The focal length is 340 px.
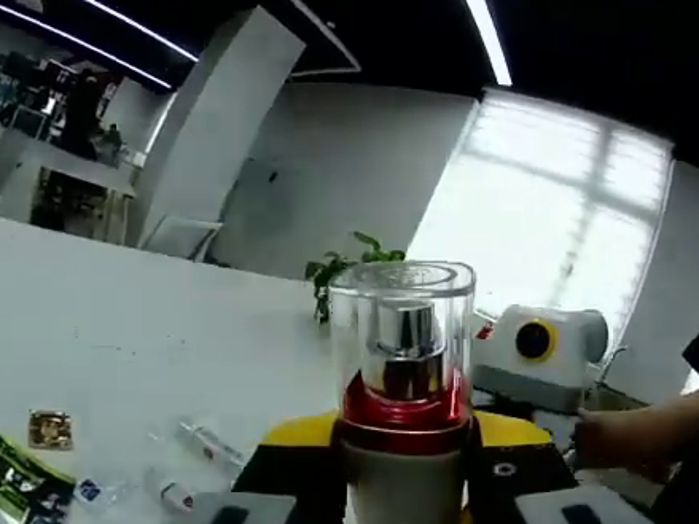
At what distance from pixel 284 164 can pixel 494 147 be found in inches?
85.60

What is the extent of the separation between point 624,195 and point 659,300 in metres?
0.83

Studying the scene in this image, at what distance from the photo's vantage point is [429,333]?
3.28 inches

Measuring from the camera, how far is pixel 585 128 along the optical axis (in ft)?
6.67

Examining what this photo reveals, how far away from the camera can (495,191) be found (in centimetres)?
239.7

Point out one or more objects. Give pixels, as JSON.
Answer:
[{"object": "green-and-black sachet", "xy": [15, 486]}, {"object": "white table", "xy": [96, 327]}, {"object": "small gold packet", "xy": [50, 429]}]

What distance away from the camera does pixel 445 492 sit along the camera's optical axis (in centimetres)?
8.5

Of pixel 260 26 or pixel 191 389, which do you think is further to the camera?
pixel 260 26

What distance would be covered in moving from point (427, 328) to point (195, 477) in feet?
1.33

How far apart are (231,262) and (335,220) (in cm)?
142.5

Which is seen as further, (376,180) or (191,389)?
(376,180)

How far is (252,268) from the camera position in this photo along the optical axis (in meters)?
3.50

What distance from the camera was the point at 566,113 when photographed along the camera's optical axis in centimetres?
213.4

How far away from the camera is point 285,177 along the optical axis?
346.3 centimetres

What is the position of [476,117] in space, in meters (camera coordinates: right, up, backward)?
(1.074, 1.277, -2.583)

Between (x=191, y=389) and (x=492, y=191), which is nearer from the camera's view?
(x=191, y=389)

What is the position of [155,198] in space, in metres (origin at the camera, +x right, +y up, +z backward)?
(-1.659, 0.519, -2.457)

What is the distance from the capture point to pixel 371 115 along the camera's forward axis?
310.3cm
